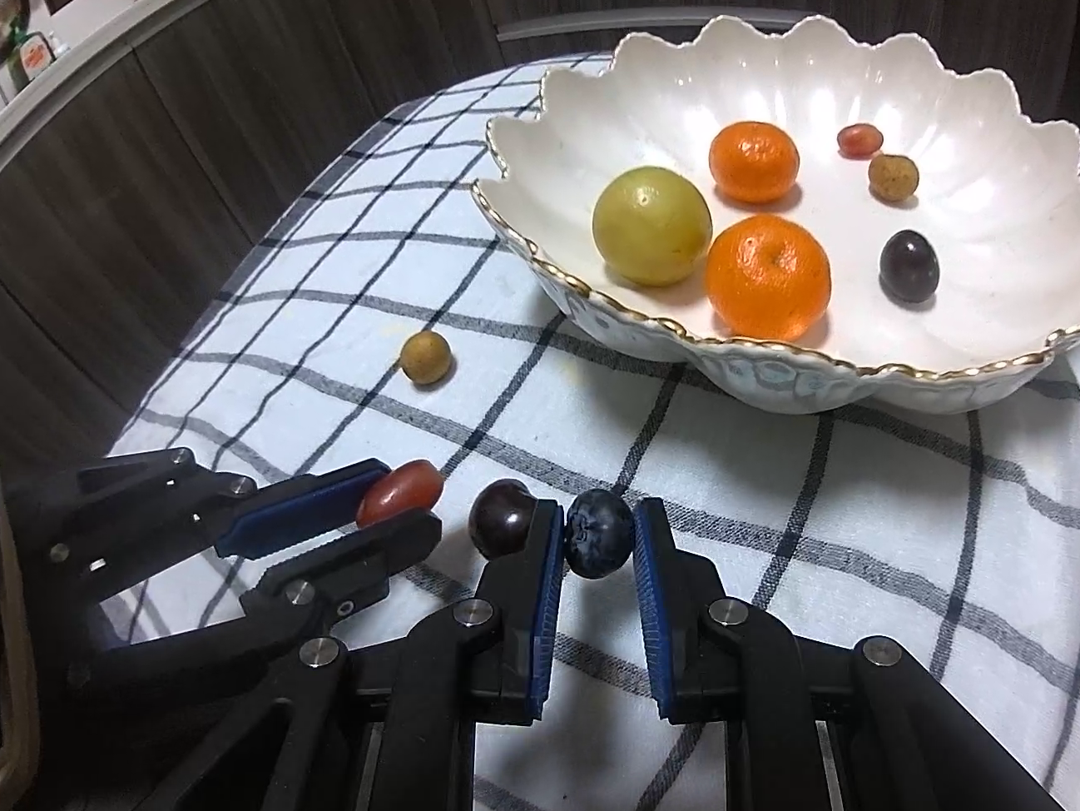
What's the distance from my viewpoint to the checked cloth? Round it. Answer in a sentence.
From the lens, the checked cloth is about 0.14 metres away.

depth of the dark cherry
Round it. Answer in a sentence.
The dark cherry appears at a camera distance of 0.15 metres.

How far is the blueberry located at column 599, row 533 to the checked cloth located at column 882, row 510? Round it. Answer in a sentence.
The direct distance between the blueberry and the checked cloth works out to 0.10 metres.

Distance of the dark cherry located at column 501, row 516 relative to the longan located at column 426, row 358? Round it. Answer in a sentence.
A straight line from the longan to the dark cherry would be 0.09 metres long.

